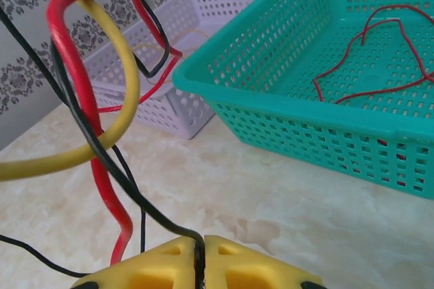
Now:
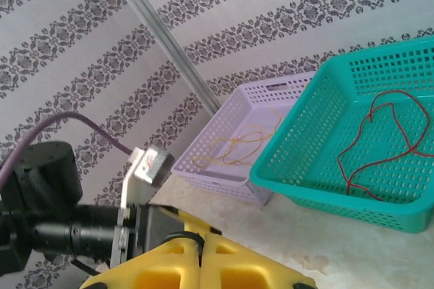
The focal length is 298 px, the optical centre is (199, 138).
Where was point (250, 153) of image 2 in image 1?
hidden
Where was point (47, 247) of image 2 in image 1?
moved
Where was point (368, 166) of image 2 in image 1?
[355, 97]
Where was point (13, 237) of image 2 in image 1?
moved
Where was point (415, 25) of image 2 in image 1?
out of view
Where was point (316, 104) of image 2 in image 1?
[293, 2]
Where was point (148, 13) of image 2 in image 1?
out of view
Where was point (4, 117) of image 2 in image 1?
out of view
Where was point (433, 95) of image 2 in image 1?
out of view
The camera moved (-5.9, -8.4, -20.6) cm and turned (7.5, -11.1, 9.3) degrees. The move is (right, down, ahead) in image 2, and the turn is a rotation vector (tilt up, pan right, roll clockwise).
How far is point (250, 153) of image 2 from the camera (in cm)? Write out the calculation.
In image 1: hidden, so can't triangulate
Estimated depth ≈ 72.4 cm
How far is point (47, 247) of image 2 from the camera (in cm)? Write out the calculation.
In image 1: it moved, so can't triangulate
Estimated depth ≈ 30.6 cm
